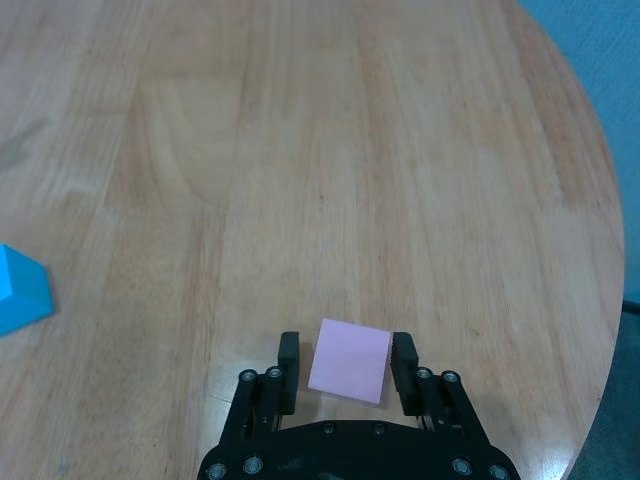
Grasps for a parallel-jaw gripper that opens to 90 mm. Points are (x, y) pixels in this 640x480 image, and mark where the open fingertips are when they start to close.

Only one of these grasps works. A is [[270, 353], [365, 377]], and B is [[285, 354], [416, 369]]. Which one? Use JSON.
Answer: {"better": "B", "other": "finger_hits_object"}

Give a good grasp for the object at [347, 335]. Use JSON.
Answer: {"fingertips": [[294, 355], [403, 379]]}

